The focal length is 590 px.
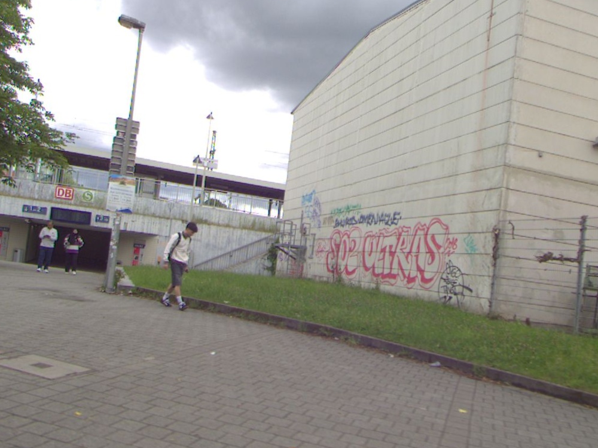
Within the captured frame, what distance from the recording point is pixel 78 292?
12804mm

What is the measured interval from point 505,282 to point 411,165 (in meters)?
5.64

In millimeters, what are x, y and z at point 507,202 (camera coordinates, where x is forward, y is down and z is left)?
(13655, -471, -4860)

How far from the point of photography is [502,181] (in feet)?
45.0

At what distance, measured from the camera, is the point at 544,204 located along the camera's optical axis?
1394cm

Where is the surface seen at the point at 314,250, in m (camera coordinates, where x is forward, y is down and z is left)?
(25.59, 1.14, -0.68)

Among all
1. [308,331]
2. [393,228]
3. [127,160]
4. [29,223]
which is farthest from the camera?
[29,223]

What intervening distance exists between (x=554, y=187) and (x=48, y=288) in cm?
1186

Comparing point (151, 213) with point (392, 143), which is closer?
point (392, 143)

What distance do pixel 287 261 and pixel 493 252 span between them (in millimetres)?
16454

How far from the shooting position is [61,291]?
498 inches

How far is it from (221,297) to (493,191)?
22.5ft

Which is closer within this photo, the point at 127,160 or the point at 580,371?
the point at 580,371

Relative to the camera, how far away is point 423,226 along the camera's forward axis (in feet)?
55.4

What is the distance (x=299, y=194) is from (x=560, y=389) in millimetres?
22594

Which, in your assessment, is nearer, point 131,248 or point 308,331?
point 308,331

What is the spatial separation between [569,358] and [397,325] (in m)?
2.55

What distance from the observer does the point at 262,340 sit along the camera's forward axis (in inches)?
324

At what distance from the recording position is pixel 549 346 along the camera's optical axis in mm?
8321

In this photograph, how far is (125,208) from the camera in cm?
1363

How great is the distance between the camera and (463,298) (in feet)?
47.6

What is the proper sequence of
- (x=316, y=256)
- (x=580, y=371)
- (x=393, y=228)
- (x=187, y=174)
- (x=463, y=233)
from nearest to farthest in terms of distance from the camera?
1. (x=580, y=371)
2. (x=463, y=233)
3. (x=393, y=228)
4. (x=316, y=256)
5. (x=187, y=174)

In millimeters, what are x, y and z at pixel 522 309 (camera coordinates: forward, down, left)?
(13624, 1928, -5238)
